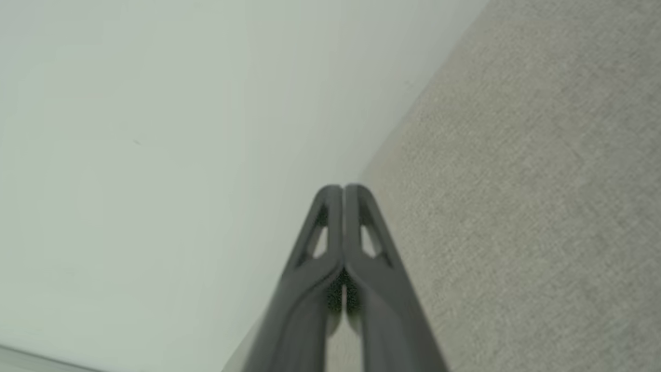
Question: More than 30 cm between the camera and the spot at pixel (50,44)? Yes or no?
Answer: Yes

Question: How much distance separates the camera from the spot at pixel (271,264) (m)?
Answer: 0.806

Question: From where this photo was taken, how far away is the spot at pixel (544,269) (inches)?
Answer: 7.9

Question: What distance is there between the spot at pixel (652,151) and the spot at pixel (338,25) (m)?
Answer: 0.459

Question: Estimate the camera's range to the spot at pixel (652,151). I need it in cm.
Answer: 17.5

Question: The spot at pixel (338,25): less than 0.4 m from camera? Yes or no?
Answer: No

